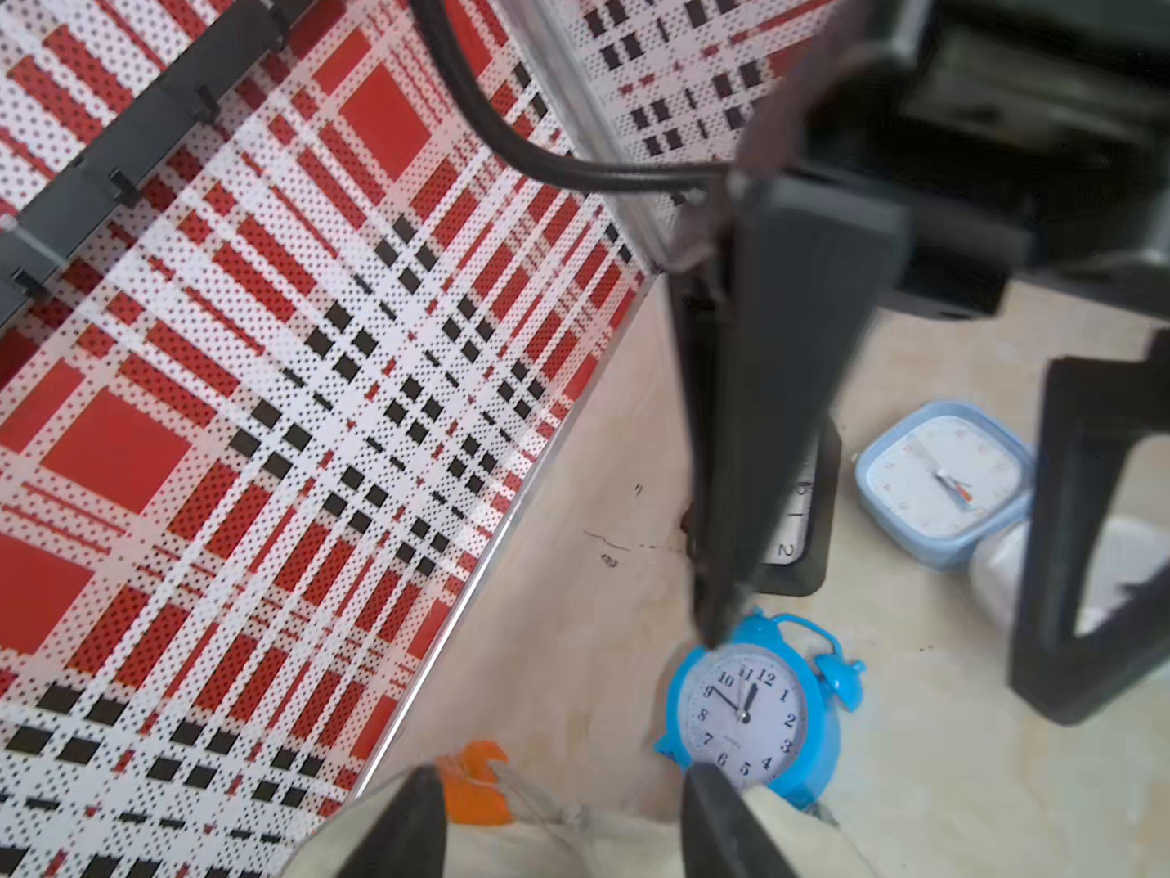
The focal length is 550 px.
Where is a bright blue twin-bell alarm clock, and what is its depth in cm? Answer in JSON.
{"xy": [750, 704], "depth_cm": 36.7}
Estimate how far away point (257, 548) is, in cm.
51.4
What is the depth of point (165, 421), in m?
0.447
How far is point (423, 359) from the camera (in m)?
0.606
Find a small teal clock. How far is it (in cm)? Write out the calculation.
Pixel: (946, 470)
Opposite edges: (901, 421), (991, 533)
Size in the image = √((991 - 901)² + (533 - 421)²) = 144 px
Actual size ≈ 8.9 cm
Distance from the camera = focal length · actual size / size in the image = 550 · 8.9 / 144 = 34.0 cm
